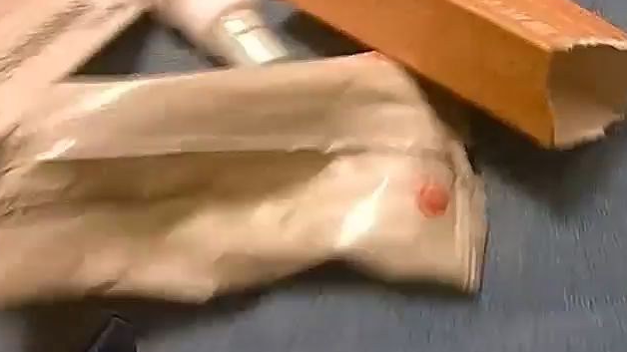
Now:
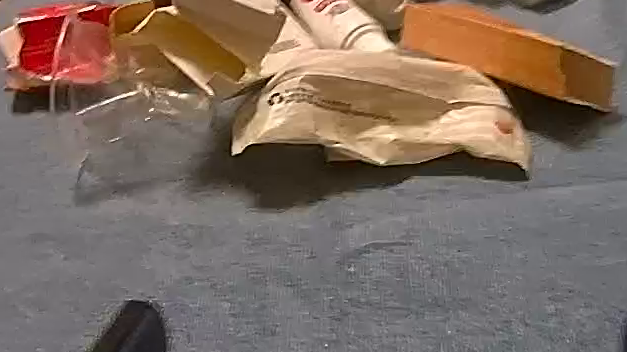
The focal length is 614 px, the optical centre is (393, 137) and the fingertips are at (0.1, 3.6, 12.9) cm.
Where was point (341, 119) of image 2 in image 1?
[124, 222]
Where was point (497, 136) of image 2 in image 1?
[418, 226]
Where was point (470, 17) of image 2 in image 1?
out of view
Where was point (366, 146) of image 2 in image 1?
[175, 267]
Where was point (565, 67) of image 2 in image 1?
[553, 85]
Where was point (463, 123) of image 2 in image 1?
[354, 198]
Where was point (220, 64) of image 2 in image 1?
out of view
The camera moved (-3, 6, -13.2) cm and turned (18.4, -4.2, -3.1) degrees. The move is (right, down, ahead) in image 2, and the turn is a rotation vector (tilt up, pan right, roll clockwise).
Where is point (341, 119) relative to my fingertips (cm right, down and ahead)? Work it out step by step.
Same point in image 1: (124, 222)
Lens distortion: noticeable, but triangulation still works here
Corrected for the turn = (124, 222) rotated by (-18.4, 4.2, 3.1) degrees = (143, 419)
Parallax in y = 419 - 119 = 300 px
Pixels from centre = 419 - 137 = 282 px
Depth = (focal length × move down - pixels from centre × move ahead) / parallax = (614 × 6 - 282 × (-13.2)) / 300 = (3684 - (-3722.4)) / 300 = 7406.4 / 300 = 24.7 cm
Right of the camera = (x - centre x) × depth / focal length = (341 - 393) × 24.7 / 614 = -2.1 cm
Down from the camera = (y - centre y) × depth / focal length = (119 - 137) × 24.7 / 614 = -0.7 cm
From the fingertips = (right, down, depth) - fingertips = (-2.1, -0.7, 24.7) - (0.1, 3.6, 12.9) = (-2.2, -4.3, 11.8) cm
Between the fingers? no
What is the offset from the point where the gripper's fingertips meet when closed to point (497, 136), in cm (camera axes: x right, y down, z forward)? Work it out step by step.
Same point in image 1: (418, 226)
Lens distortion: small
Corrected for the turn = (418, 226) rotated by (-18.4, 4.2, 3.1) degrees = (458, 449)
Parallax in y = 449 - 136 = 313 px
Pixels from centre = 449 - 137 = 312 px
Depth = (focal length × move down - pixels from centre × move ahead) / parallax = (614 × 6 - 312 × (-13.2)) / 313 = (3684 - (-4118.4)) / 313 = 7802.4 / 313 = 24.9 cm
Right of the camera = (x - centre x) × depth / focal length = (497 - 393) × 24.9 / 614 = 4.2 cm
Down from the camera = (y - centre y) × depth / focal length = (136 - 137) × 24.9 / 614 = 0.0 cm
From the fingertips = (right, down, depth) - fingertips = (4.2, 0.0, 24.9) - (0.1, 3.6, 12.9) = (4.1, -3.6, 12.0) cm
Between the fingers? no
